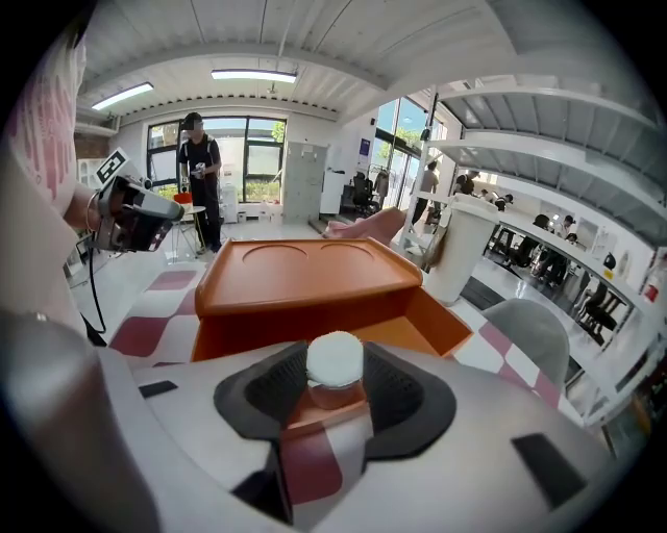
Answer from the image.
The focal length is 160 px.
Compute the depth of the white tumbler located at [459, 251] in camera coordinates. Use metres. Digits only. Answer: 0.21
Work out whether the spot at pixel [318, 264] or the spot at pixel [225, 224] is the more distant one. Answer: spot at pixel [225, 224]
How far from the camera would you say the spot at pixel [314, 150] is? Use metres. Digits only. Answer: 3.06
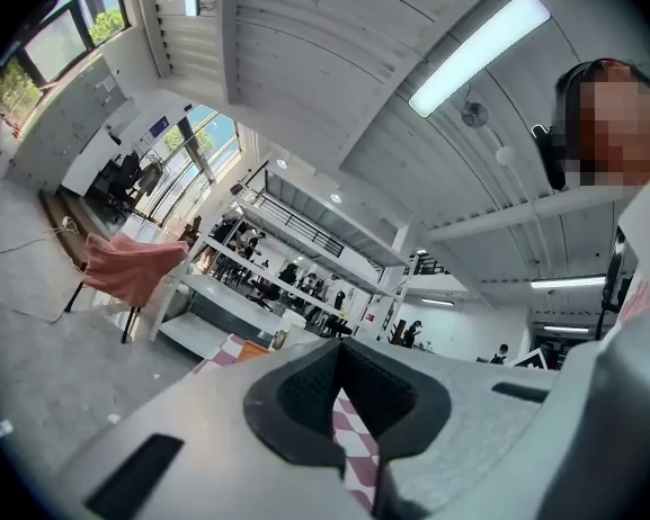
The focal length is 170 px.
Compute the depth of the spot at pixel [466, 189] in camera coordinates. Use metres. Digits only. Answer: 1.60
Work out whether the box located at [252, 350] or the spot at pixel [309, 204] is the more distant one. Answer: spot at pixel [309, 204]
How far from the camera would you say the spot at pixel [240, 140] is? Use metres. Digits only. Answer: 5.80
